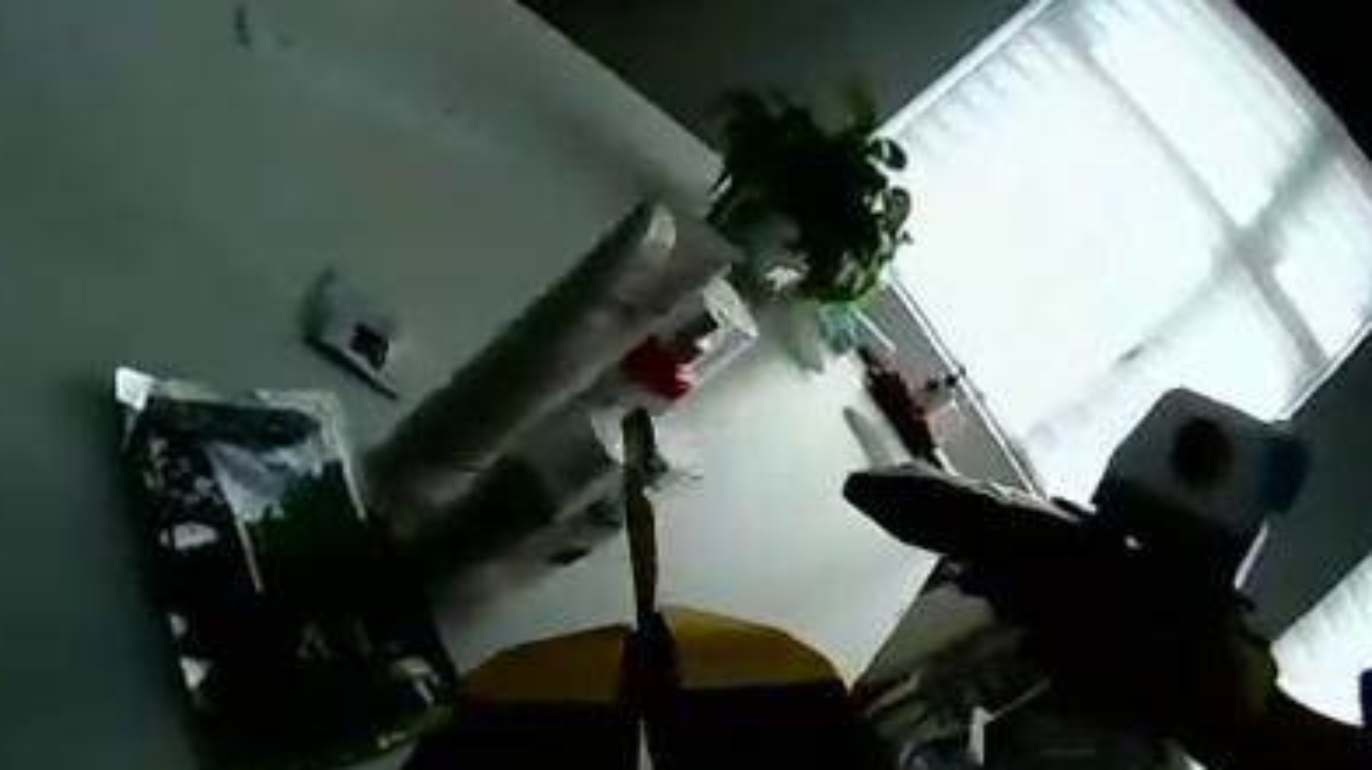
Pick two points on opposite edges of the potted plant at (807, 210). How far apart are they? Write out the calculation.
Physical span ≈ 31.8 cm
Opposite edges: (802, 106), (813, 298)
Apparent span = √((813 − 802)² + (298 − 106)²) = 192 px
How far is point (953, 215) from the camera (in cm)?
247.8
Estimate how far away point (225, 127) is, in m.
0.382
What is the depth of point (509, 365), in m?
0.286
